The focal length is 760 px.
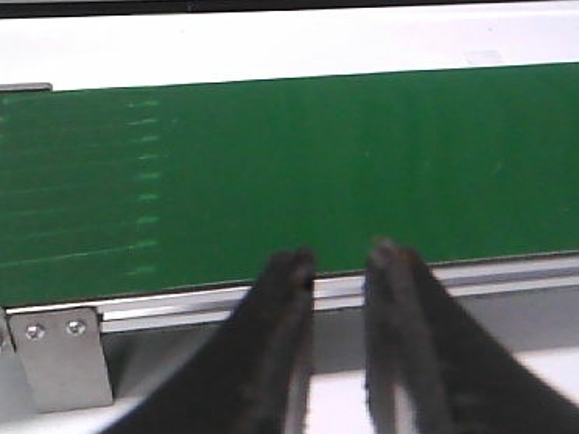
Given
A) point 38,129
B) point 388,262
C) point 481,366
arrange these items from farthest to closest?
point 38,129 > point 388,262 > point 481,366

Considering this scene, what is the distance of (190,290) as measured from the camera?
0.329 m

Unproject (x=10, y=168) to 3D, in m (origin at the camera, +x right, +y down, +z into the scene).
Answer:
(-0.134, -0.024, 0.379)

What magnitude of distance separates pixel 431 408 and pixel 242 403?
0.018 meters

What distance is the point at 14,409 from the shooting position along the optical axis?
0.367 metres

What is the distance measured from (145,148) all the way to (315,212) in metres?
0.096

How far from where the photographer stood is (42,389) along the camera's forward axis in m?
0.353

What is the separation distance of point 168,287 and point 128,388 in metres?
0.072

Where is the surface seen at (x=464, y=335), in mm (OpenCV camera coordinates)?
(20, 13, 89)

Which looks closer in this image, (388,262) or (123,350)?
(388,262)

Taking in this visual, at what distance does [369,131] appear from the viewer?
404mm

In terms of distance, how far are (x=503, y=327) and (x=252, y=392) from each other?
1.134 ft

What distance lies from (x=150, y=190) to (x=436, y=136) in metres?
0.152

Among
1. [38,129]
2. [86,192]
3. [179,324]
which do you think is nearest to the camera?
[179,324]

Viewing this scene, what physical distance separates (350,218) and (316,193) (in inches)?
0.90

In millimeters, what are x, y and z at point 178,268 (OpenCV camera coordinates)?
(-47, 21, 335)

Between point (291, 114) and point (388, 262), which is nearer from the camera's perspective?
point (388, 262)

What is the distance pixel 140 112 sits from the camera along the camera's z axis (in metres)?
0.412

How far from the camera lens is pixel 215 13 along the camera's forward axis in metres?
0.613

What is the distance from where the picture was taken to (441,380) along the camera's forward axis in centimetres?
7.9

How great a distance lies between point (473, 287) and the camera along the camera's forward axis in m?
0.348

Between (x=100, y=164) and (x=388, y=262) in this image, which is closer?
(x=388, y=262)

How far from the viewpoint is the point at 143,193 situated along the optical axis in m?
0.368
